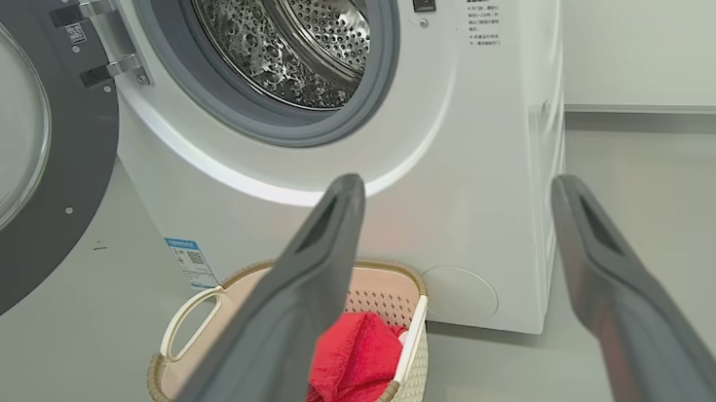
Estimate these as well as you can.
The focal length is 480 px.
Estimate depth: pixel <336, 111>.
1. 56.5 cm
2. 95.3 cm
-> 1. 56.5 cm
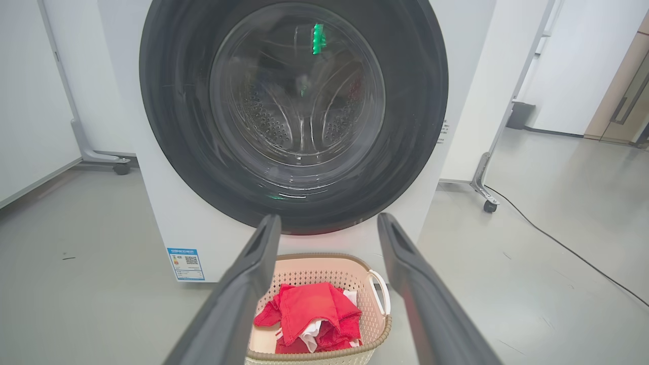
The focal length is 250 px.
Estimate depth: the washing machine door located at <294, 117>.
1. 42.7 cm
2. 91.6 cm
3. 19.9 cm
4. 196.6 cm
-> 1. 42.7 cm
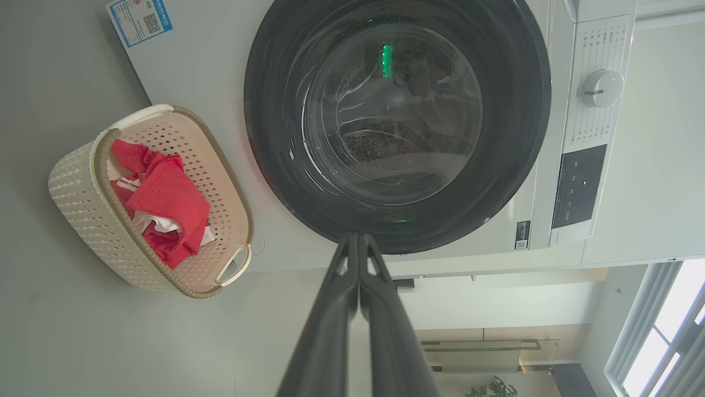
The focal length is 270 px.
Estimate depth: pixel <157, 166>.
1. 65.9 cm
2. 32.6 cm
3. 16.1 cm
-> 2. 32.6 cm
